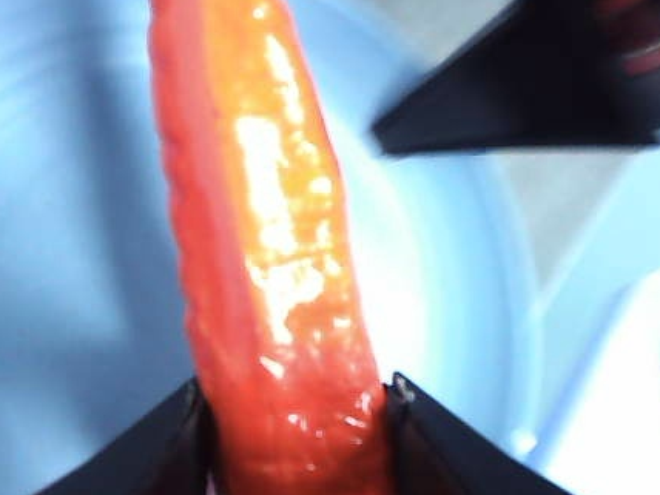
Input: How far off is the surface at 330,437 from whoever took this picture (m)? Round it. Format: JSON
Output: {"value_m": 0.13}
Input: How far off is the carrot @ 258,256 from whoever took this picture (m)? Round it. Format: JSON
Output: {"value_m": 0.13}
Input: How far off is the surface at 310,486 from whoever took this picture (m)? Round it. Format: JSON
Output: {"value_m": 0.13}
